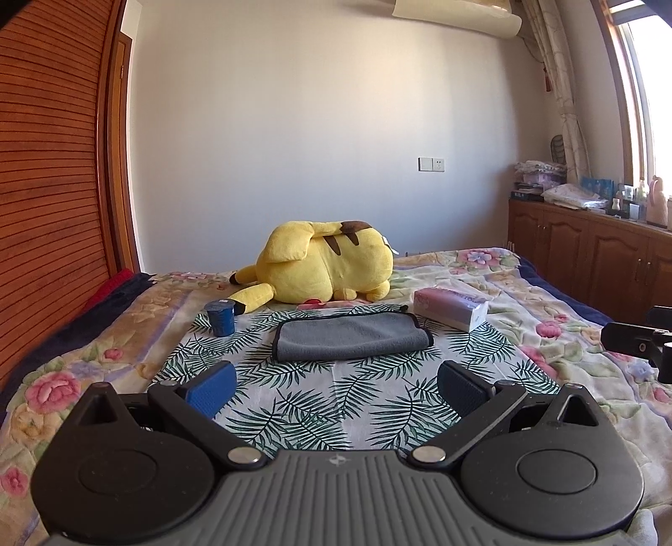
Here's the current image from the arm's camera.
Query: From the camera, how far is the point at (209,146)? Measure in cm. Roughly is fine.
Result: 162 cm.
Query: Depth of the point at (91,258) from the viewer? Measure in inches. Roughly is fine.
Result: 29 in.
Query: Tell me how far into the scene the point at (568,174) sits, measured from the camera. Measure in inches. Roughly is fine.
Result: 57 in.
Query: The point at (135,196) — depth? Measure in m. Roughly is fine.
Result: 1.66 m.
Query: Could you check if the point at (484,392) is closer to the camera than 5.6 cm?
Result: No.
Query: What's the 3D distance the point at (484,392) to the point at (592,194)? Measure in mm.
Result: 1902 mm.
